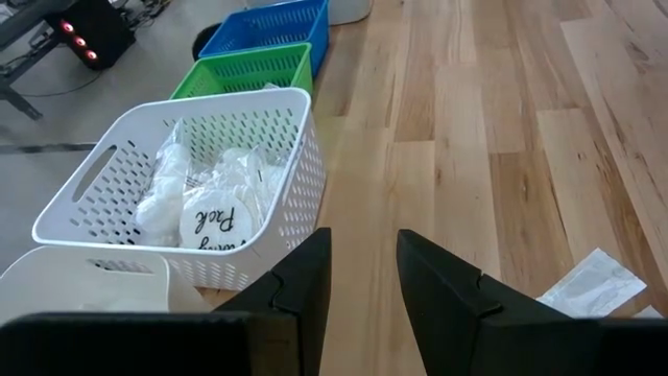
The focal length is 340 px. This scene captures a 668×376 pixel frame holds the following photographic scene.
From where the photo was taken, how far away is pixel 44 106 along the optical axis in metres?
2.792

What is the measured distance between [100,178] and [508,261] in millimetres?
331

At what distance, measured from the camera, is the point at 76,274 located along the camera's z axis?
24.7cm

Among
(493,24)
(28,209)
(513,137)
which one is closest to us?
(513,137)

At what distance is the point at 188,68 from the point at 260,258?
2.763m

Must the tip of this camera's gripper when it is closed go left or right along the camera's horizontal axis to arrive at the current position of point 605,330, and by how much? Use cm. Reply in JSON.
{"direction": "right", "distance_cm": 1.8}

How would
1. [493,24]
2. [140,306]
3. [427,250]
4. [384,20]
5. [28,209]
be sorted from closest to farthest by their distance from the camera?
[427,250] → [140,306] → [493,24] → [384,20] → [28,209]

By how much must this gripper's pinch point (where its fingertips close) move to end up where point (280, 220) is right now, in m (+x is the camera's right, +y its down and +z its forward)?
(-0.044, -0.001, 0.098)

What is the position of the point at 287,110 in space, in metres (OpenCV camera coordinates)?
(-0.040, -0.067, 0.282)

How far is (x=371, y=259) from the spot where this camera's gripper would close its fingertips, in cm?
15.0

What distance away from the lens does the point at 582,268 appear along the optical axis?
19.4cm

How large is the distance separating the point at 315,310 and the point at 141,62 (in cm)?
345.7

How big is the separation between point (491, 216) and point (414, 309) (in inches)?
7.39

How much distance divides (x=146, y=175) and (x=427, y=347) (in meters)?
0.325

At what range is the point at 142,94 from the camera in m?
2.482

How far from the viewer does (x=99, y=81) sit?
2829 millimetres

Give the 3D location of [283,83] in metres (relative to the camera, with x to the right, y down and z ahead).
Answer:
(-0.064, -0.131, 0.411)

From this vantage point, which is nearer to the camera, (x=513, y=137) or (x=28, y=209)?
(x=513, y=137)

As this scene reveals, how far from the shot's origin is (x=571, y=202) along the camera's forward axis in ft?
0.794

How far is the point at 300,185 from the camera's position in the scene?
24.0 centimetres

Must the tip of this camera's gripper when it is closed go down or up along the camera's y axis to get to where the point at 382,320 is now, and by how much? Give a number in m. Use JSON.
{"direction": "down", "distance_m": 0.067}

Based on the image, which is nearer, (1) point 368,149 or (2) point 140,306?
(2) point 140,306

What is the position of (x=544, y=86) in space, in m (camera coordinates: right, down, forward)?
(0.199, -0.100, 0.321)

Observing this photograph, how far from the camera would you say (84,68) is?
3.100 m

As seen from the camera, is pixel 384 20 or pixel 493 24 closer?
pixel 493 24

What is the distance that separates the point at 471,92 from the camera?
34.1 cm

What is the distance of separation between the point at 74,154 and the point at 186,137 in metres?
2.476
